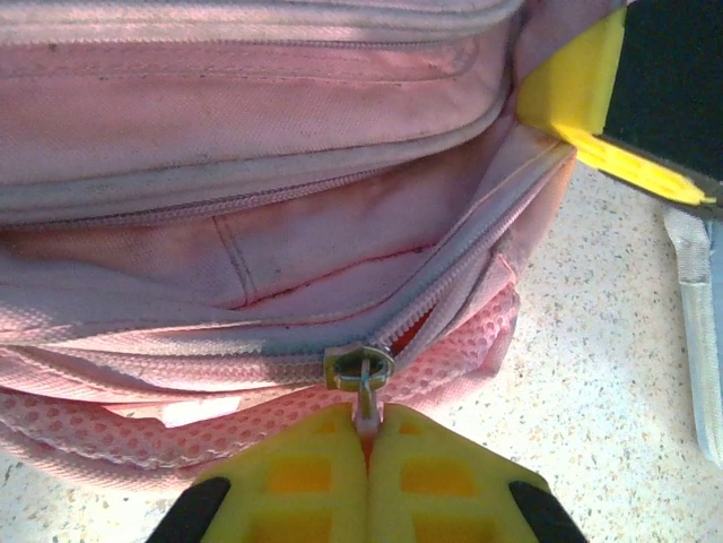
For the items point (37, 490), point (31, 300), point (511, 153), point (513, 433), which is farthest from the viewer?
point (513, 433)

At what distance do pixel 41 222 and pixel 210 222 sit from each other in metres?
0.04

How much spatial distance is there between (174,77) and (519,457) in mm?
235

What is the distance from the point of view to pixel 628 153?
119 millimetres

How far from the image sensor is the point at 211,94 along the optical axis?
9.8 cm

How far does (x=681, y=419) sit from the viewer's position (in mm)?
275

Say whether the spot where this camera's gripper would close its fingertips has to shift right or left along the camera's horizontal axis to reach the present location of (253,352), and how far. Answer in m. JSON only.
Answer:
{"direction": "left", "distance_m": 0.024}

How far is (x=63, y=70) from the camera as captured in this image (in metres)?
0.09

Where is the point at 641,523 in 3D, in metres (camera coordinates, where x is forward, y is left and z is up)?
(0.262, -0.168, -0.152)

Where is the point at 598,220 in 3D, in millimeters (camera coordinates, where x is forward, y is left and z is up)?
(254, -138, 30)

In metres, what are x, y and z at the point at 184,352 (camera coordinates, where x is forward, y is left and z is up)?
(0.093, 0.037, -0.017)

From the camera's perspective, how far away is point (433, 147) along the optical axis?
0.398 feet

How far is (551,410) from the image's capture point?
0.791ft

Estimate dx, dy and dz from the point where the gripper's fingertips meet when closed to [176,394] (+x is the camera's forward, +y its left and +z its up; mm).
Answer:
(4, 42, 7)

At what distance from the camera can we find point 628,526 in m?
0.26

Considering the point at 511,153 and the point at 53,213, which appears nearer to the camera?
the point at 53,213

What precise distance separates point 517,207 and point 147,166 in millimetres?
90

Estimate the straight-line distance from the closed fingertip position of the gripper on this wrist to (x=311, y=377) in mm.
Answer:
17

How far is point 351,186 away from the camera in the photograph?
0.396 feet

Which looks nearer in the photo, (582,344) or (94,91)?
(94,91)

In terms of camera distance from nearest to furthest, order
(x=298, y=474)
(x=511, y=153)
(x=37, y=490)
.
1. (x=298, y=474)
2. (x=511, y=153)
3. (x=37, y=490)

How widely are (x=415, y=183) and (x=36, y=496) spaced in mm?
177

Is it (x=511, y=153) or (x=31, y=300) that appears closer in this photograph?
(x=31, y=300)

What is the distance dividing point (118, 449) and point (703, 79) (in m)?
0.17

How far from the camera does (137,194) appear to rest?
97 mm

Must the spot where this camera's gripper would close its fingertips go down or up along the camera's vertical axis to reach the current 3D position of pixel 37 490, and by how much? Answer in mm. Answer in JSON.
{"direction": "down", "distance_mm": 47}

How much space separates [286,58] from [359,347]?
6.6 cm
